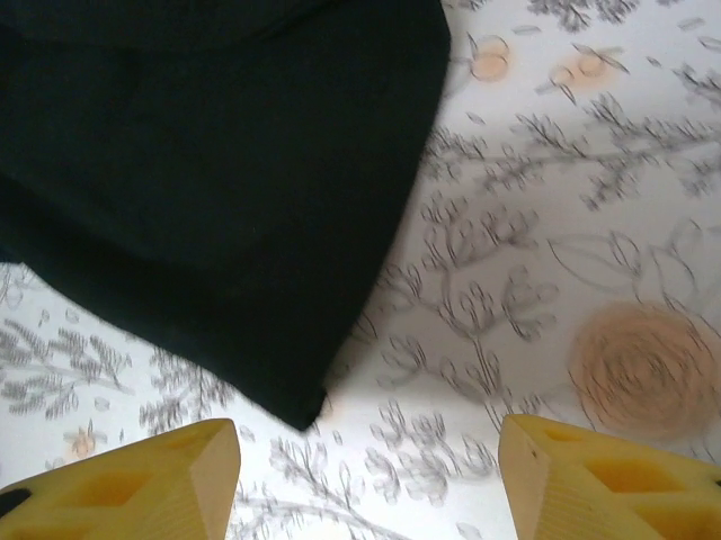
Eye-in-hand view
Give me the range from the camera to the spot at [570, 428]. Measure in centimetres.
Its depth is about 8.2 cm.
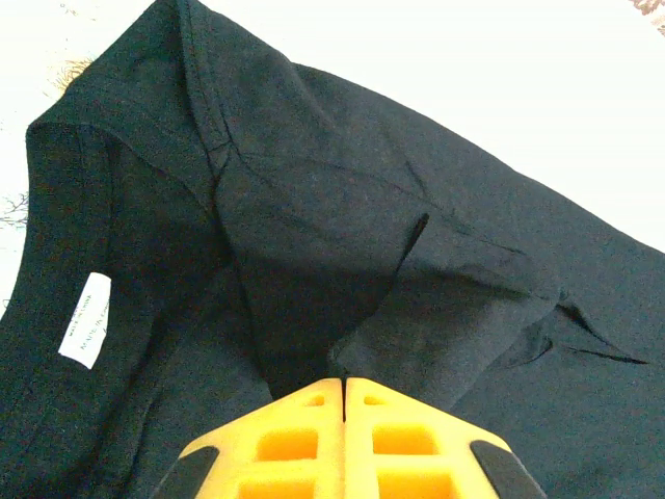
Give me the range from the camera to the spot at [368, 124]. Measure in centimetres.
Its depth is about 22.4 cm.
